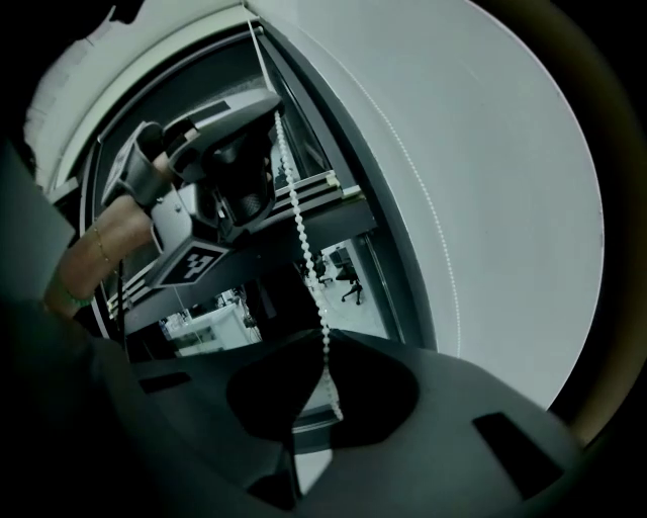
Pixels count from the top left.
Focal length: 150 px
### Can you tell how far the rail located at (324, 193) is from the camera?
25.7 centimeters

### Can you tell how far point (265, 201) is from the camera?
13.2 centimeters

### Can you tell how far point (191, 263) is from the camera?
9.5 centimeters

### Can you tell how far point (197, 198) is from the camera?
8.3 centimeters

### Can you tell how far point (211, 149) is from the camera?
8.7 centimeters

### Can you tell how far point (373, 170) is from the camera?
22.8 centimeters

